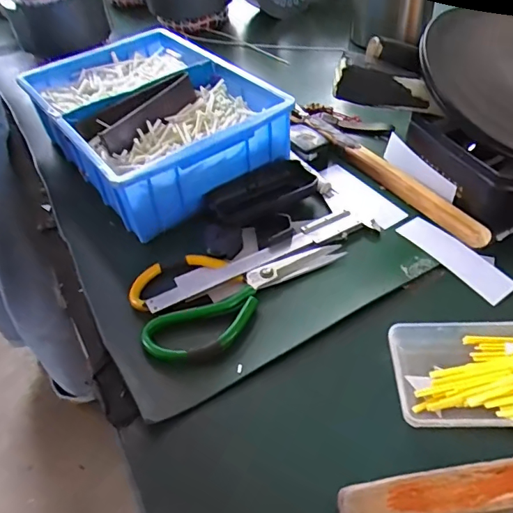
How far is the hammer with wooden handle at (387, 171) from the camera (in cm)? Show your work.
Endpoints: (293, 113), (488, 244)
True size ≈ 25.1 cm
Apparent size = sqrt((488 - 293)^2 + (244 - 113)^2) = 235 px
Focal length ≈ 480 px
Depth = focal length * true size / apparent size = 480 * 25.1 / 235 = 51.3 cm
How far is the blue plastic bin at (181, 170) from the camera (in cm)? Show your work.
Endpoints: (106, 205), (288, 94)
True size ≈ 25.0 cm
Apparent size = sqrt((288 - 106)^2 + (205 - 94)^2) = 213 px
Depth = focal length * true size / apparent size = 480 * 25.0 / 213 = 56.3 cm
